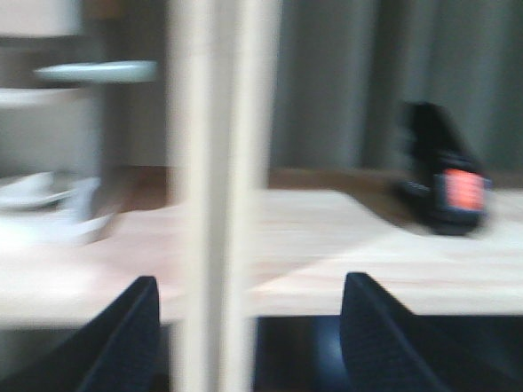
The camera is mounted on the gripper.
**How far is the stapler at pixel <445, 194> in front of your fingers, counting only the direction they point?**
0.219m

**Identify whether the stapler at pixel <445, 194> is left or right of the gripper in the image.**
right

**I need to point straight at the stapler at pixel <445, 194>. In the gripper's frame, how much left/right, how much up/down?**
0.157m right, 0.057m down

